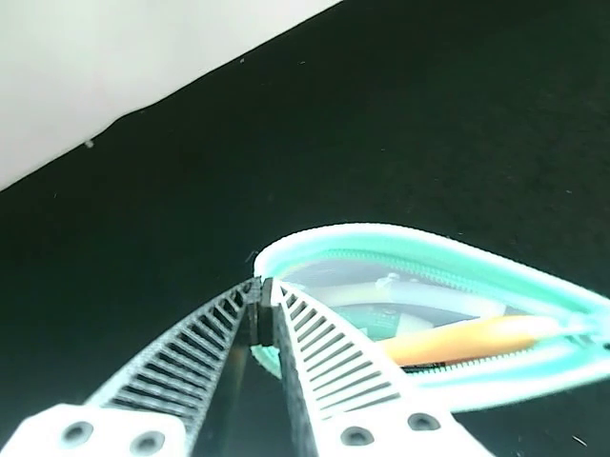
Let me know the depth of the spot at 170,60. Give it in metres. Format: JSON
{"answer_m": 0.343}
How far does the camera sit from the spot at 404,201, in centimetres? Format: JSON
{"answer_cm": 29.8}
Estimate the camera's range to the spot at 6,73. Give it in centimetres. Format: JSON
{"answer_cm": 34.8}
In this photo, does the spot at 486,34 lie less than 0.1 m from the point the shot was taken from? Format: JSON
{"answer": false}
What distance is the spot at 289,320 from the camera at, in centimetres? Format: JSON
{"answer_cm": 11.4}
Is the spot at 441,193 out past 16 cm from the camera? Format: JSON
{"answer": true}
